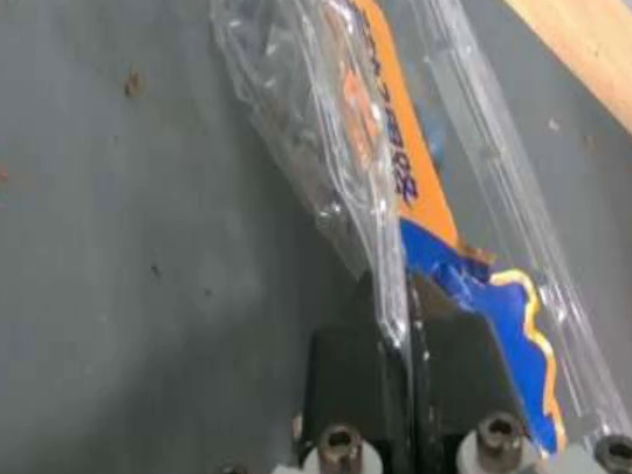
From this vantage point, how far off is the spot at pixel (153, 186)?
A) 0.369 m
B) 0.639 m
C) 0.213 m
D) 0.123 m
D
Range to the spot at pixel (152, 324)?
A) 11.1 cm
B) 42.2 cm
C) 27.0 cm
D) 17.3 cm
A
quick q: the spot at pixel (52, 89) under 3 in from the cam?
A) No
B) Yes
A
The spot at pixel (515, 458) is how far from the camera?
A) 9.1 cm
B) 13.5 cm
A
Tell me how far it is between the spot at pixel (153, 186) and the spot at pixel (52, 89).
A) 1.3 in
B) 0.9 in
B
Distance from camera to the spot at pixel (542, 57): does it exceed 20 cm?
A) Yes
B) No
A
